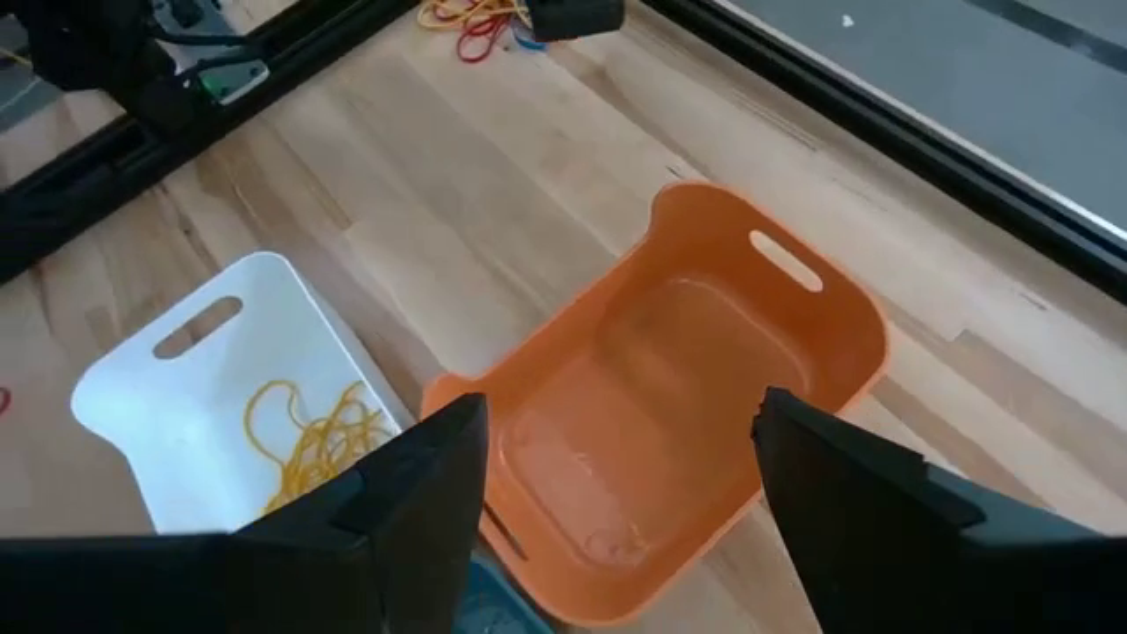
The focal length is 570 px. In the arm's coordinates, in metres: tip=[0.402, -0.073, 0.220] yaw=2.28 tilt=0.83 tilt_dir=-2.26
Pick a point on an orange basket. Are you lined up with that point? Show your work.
Orange basket: at (722, 316)
Going straight down, the gripper lands at: (673, 534)
Error right in the image ≈ 0.040 m
Error up in the image ≈ 0.126 m
Image right, in the arm's axes = (cos(yaw), sin(yaw)) = (cos(2.28), sin(2.28)) = (-0.651, 0.759)
Image up, in the arm's axes = (-sin(yaw), cos(yaw)) = (-0.759, -0.651)
Move = error right × image right + error up × image up = 0.040 × (-0.651, 0.759) + 0.126 × (-0.759, -0.651) = (-0.122, -0.052) m
Goal = tip + move = (0.402, -0.073) + (-0.122, -0.052) = (0.280, -0.125) m
Distance to move = √((-0.122)² + (-0.052)²) = 0.133 m
Lined up (within 0.02 m)? 0.133 ≥ 0.02, so no
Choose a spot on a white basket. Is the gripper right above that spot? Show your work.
White basket: at (162, 405)
Going straight down, the gripper lands at: (673, 534)
Error right in the image ≈ -0.307 m
Error up in the image ≈ 0.074 m
Image right, in the arm's axes = (cos(yaw), sin(yaw)) = (cos(2.28), sin(2.28)) = (-0.651, 0.759)
Image up, in the arm's axes = (-sin(yaw), cos(yaw)) = (-0.759, -0.651)
Move = error right × image right + error up × image up = -0.307 × (-0.651, 0.759) + 0.074 × (-0.759, -0.651) = (0.144, -0.281) m
Goal = tip + move = (0.402, -0.073) + (0.144, -0.281) = (0.546, -0.354) m
Distance to move = √(0.144² + (-0.281)²) = 0.316 m
Lined up (within 0.02 m)? 0.316 ≥ 0.02, so no
